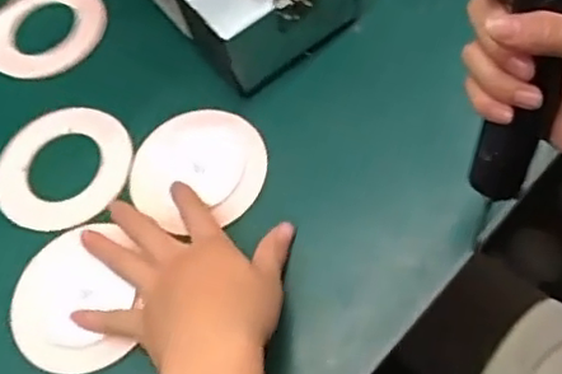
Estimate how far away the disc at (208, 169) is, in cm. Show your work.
Opposite edges: (130, 171), (267, 171)
Actual span ≈ 10.4 cm
Apparent span = 267 − 130 = 137 px
Focal length ≈ 710 px
Depth = focal length × actual span / apparent span = 710 × 10.4 / 137 = 53.9 cm
